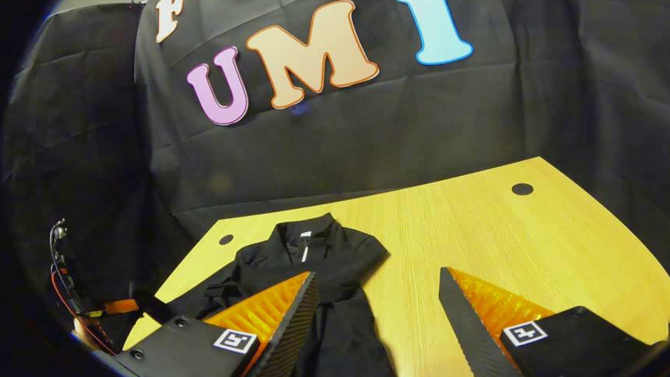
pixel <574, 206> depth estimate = 14.5 in
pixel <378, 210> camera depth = 24.8 in
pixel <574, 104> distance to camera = 19.8 in
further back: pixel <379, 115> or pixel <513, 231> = pixel <379, 115>
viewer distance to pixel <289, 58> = 28.2 in
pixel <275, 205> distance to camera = 38.7 in
